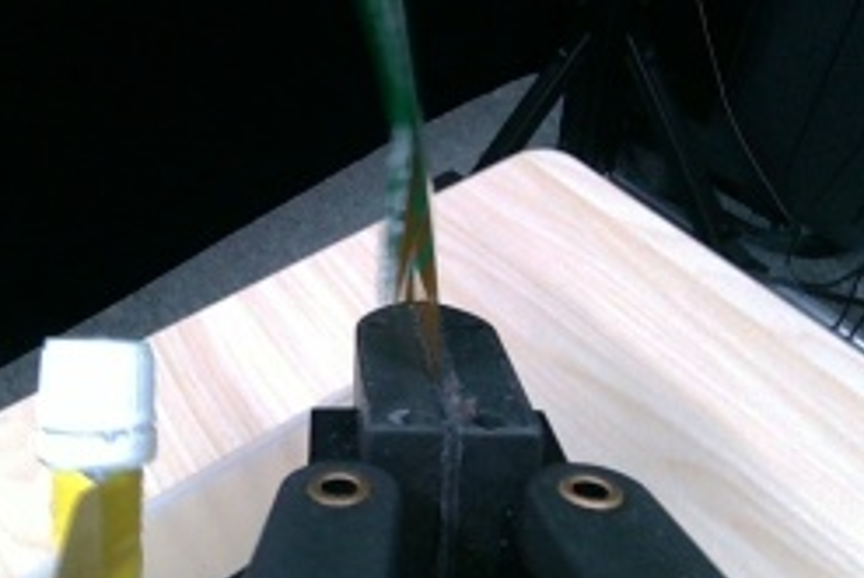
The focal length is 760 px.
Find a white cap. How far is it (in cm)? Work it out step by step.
Location: (92, 404)
Opposite edges: (36, 404), (152, 404)
Apparent size = 152 - 36 = 116 px
Actual size ≈ 1.9 cm
Distance from the camera = focal length × actual size / apparent size = 760 × 1.9 / 116 = 12.4 cm
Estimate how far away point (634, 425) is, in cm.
33.8
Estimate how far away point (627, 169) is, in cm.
146.3
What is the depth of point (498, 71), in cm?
127.1
